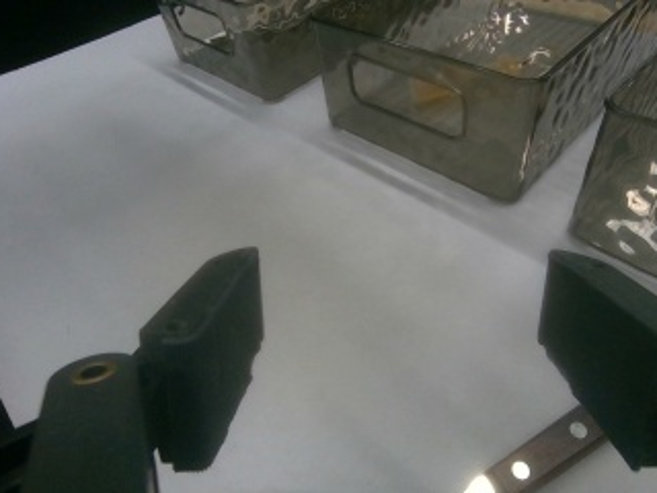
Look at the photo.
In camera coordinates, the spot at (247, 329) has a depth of 0.09 metres.
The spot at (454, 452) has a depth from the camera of 0.17 metres.
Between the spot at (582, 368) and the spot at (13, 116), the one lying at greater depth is the spot at (13, 116).
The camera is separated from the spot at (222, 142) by 0.33 metres.
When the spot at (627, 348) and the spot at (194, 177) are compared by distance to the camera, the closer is the spot at (627, 348).
